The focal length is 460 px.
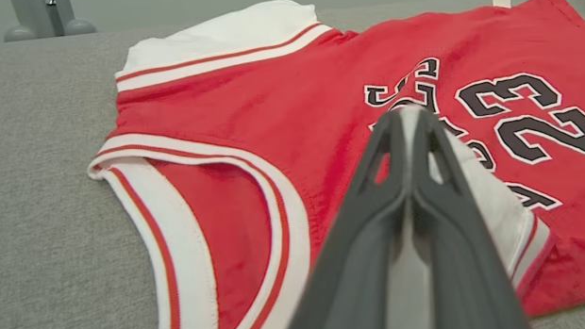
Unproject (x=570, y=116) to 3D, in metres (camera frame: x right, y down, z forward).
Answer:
(0.183, -0.029, 0.272)

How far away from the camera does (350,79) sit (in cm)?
30.5

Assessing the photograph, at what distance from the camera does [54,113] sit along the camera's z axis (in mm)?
304

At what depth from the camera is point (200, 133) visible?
0.27 meters

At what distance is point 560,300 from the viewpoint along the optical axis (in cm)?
19.0

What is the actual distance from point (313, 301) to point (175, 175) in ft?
0.64

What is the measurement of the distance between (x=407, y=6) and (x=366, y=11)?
4.7 centimetres

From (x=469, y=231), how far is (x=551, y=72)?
1.013ft

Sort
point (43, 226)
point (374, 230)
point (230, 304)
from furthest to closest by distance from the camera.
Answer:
point (43, 226) → point (230, 304) → point (374, 230)

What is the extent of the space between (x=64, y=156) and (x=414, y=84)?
202 millimetres

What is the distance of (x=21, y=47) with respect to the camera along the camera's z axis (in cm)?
38.9

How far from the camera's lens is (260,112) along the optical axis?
0.28 meters

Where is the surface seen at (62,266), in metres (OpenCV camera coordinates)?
(-0.093, 0.041, 0.221)

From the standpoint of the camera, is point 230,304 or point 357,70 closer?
point 230,304

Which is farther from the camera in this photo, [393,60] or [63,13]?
[63,13]

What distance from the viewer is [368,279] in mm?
66

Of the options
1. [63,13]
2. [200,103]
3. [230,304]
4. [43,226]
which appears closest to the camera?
[230,304]

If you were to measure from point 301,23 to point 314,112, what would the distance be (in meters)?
0.11

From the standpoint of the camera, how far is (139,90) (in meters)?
0.30

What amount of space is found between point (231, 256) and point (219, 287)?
0.01 metres

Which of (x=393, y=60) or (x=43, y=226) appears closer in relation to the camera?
(x=43, y=226)

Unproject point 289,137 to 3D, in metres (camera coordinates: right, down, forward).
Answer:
(0.000, -0.015, 0.262)

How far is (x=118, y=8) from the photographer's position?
2.246 ft
